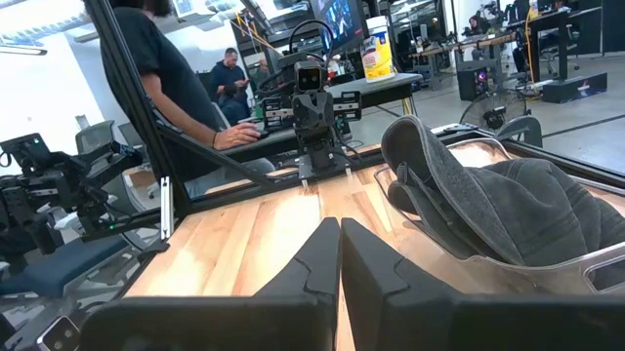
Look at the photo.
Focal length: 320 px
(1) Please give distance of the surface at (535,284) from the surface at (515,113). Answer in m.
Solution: About 3.091 metres
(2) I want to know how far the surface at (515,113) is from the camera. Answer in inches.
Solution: About 109.1 inches
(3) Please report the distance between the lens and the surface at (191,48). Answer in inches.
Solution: About 195.7 inches
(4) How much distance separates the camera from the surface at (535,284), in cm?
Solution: About 23.7 centimetres
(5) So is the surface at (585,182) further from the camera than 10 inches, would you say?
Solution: Yes
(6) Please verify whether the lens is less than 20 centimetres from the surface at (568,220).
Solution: No
